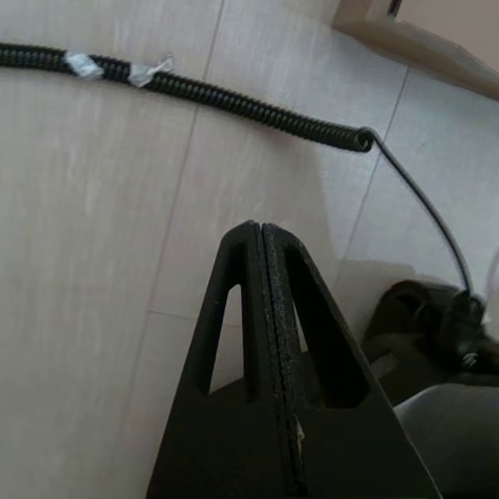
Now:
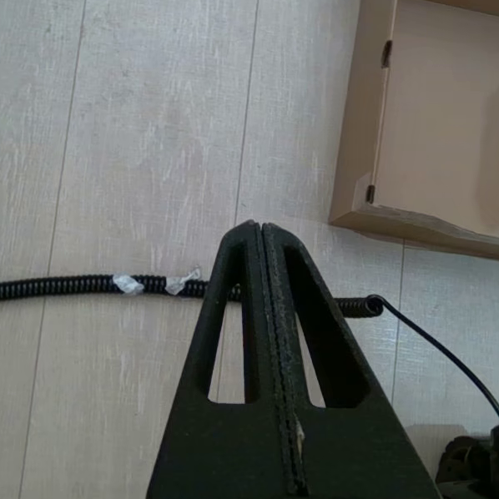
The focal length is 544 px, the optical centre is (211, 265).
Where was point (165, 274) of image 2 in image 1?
[130, 58]
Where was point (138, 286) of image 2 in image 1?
[96, 70]
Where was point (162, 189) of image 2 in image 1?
out of view
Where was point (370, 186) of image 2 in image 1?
out of view
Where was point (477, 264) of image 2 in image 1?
[480, 103]
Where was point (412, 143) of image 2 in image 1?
out of view
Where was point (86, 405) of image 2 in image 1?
[28, 197]
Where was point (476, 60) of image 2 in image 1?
out of view
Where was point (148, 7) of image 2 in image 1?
out of view
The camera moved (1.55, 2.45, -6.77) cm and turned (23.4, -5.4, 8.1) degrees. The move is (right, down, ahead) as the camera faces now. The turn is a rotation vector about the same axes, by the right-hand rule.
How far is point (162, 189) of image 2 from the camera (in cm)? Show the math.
Same point in image 1: out of view, so can't triangulate
Estimated depth ≈ 65.5 cm
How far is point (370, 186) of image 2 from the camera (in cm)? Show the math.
Same point in image 1: out of view, so can't triangulate
Estimated depth ≈ 53.4 cm
